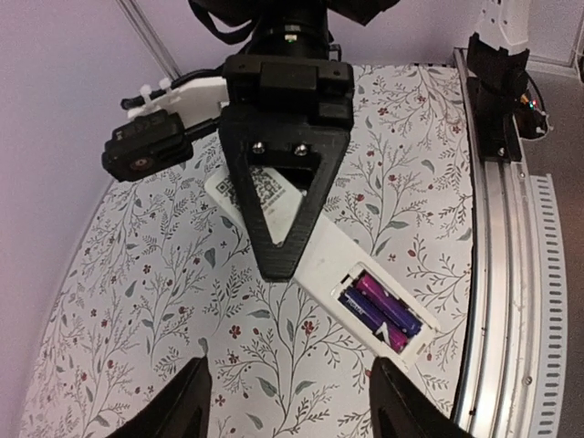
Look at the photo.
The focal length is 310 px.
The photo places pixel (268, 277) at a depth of 5.7 inches.
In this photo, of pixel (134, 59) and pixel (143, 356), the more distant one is pixel (134, 59).
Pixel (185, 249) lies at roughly 18.5 inches from the camera.
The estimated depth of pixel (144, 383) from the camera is 14.6 inches.
